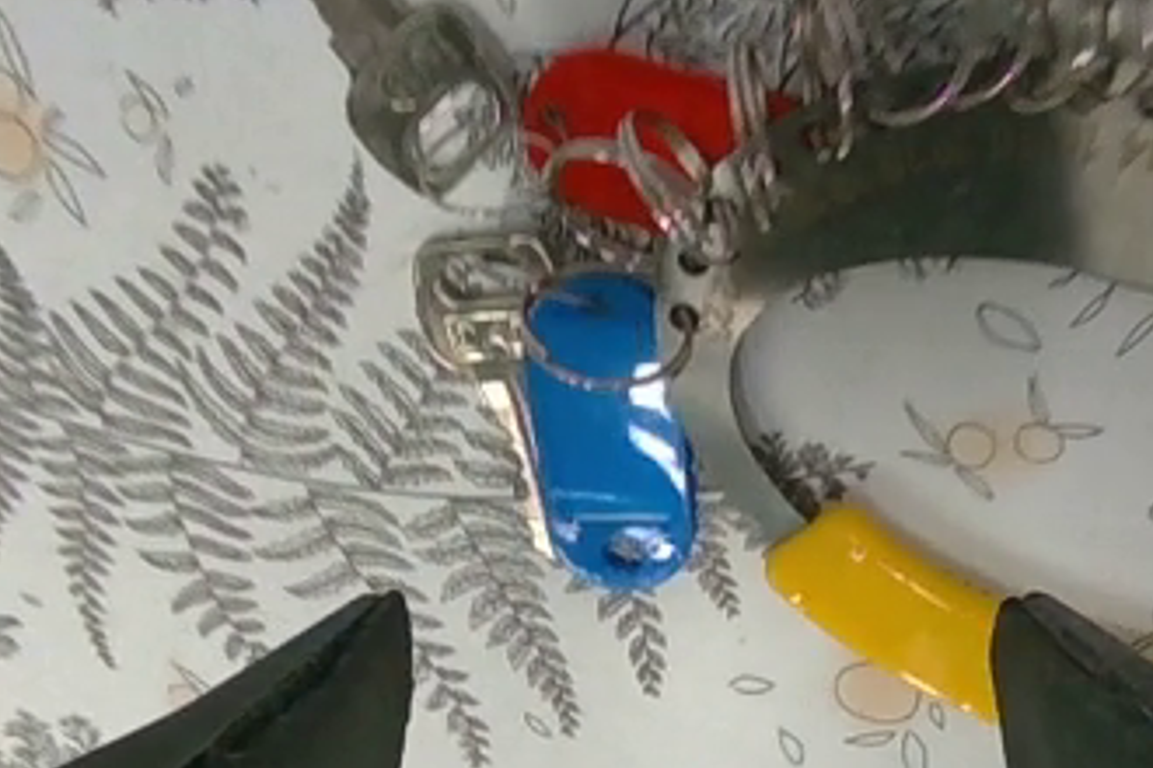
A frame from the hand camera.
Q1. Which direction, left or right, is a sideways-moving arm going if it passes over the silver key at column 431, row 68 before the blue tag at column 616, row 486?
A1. right

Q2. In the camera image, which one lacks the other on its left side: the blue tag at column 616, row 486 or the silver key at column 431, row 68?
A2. the silver key

